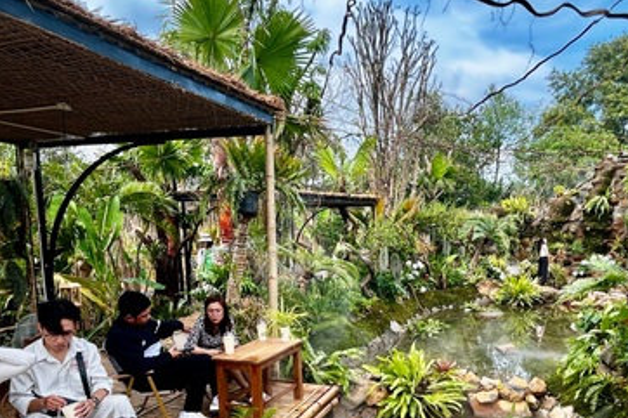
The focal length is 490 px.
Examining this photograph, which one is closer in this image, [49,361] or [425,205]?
[49,361]

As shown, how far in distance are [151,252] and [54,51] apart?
5.57 m

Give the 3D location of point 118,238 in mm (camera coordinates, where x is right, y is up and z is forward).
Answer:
(-2952, -499, 7749)

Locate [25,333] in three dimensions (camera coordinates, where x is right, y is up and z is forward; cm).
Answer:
(-305, -136, 536)

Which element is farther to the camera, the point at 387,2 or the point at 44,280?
the point at 387,2

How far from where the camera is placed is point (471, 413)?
6013 mm

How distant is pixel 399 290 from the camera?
1095 centimetres

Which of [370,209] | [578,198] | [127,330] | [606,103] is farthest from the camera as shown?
[606,103]

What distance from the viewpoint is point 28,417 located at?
3092 mm

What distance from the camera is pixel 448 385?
6158 millimetres

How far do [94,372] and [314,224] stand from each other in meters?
7.62

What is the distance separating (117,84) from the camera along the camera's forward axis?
393cm

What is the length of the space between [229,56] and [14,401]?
4.54m

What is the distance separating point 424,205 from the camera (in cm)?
1508

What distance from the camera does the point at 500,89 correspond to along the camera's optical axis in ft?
7.88

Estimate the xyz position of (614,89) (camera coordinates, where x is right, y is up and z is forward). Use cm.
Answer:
(1358, 529, 2146)

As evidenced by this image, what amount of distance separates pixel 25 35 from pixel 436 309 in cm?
1025

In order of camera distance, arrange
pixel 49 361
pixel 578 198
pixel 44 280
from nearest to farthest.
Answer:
pixel 49 361 < pixel 44 280 < pixel 578 198

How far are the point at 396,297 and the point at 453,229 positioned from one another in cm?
405

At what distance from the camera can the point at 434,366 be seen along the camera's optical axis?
262 inches

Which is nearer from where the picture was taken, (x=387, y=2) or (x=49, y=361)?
(x=49, y=361)

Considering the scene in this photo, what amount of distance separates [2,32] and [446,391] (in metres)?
5.86

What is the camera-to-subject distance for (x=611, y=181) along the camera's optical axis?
560 inches
